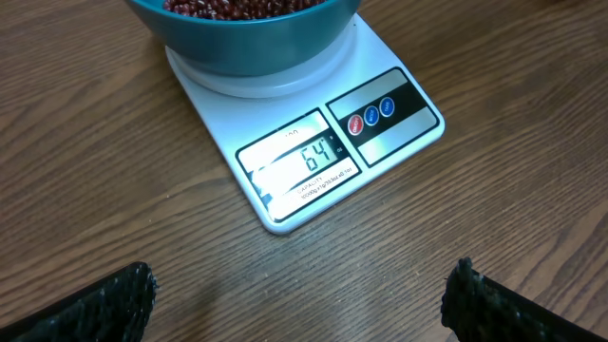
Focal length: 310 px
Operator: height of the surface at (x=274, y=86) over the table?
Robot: 3.5 cm
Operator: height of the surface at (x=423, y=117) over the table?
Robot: 1.7 cm
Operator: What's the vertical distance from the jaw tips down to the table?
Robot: 10.7 cm
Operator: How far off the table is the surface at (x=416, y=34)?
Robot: 0.0 cm
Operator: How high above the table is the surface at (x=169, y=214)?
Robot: 0.0 cm
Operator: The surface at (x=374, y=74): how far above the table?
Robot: 2.2 cm
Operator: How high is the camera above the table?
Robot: 20.8 cm
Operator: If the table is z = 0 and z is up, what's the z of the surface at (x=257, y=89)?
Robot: 3.5 cm
